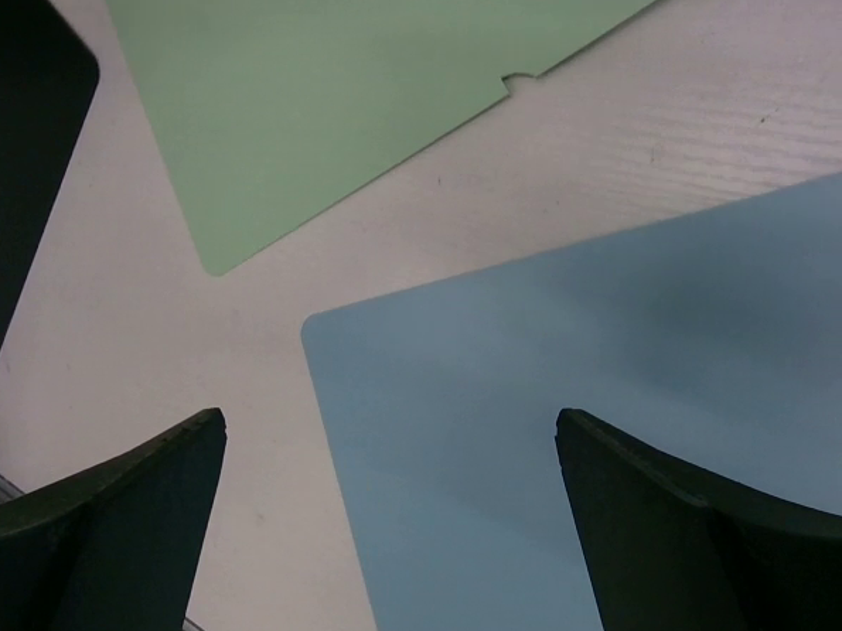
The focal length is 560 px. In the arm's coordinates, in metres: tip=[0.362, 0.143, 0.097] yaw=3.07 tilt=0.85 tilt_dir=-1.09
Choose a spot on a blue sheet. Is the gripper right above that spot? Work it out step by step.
Blue sheet: pixel (689, 328)
Going straight down, the gripper lands at: (520, 358)
Gap right in the image ~ 0.065 m
Gap up in the image ~ 0.017 m
Image right, in the arm's axes = (cos(yaw), sin(yaw)) = (cos(3.07), sin(3.07)) = (-0.997, 0.072)
Image up, in the arm's axes = (-sin(yaw), cos(yaw)) = (-0.072, -0.997)
Move = gap right * image right + gap up * image up = 0.065 * (-0.997, 0.072) + 0.017 * (-0.072, -0.997) = (-0.066, -0.012) m
New position = tip + move = (0.362, 0.143) + (-0.066, -0.012) = (0.296, 0.131) m
Distance to move = sqrt((-0.066)**2 + (-0.012)**2) = 0.067 m
Lined up (within 0.02 m)? 0.067 >= 0.02, so no
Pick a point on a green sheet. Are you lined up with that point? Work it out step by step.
Green sheet: pixel (283, 99)
Going straight down, the gripper lands at: (520, 358)
Gap right in the image ~ -0.124 m
Gap up in the image ~ 0.123 m
Image right, in the arm's axes = (cos(yaw), sin(yaw)) = (cos(3.07), sin(3.07)) = (-0.997, 0.072)
Image up, in the arm's axes = (-sin(yaw), cos(yaw)) = (-0.072, -0.997)
Move = gap right * image right + gap up * image up = -0.124 * (-0.997, 0.072) + 0.123 * (-0.072, -0.997) = (0.115, -0.132) m
New position = tip + move = (0.362, 0.143) + (0.115, -0.132) = (0.477, 0.011) m
Distance to move = sqrt(0.115**2 + (-0.132)**2) = 0.175 m
Lined up (within 0.02 m)? 0.175 >= 0.02, so no
